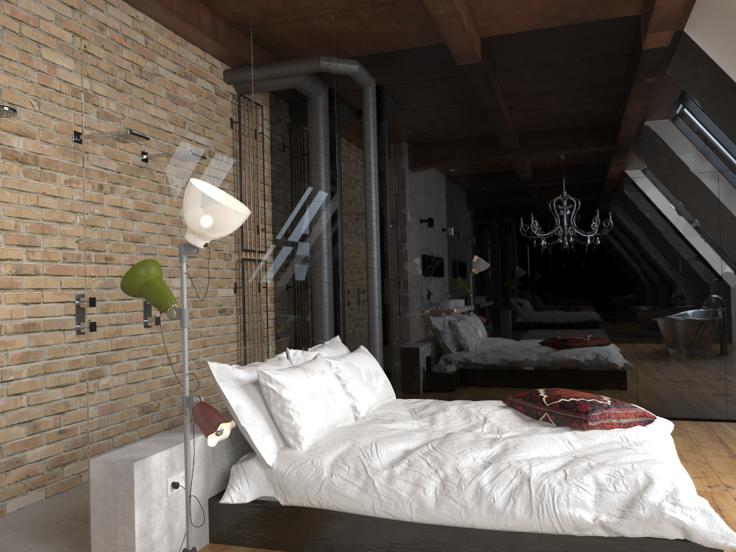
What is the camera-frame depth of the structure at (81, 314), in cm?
387.6
